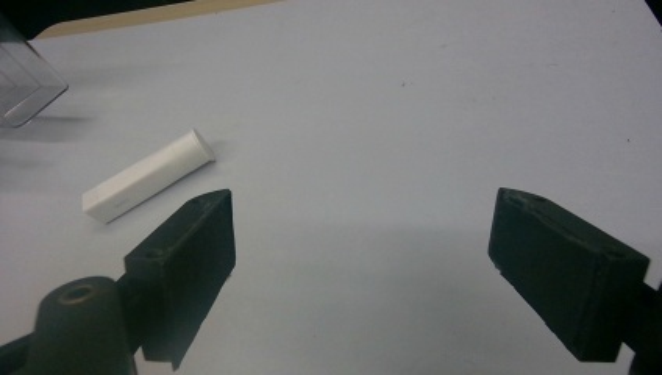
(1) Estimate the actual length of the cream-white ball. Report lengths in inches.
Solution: no cream-white ball visible
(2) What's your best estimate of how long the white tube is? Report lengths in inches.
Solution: 4
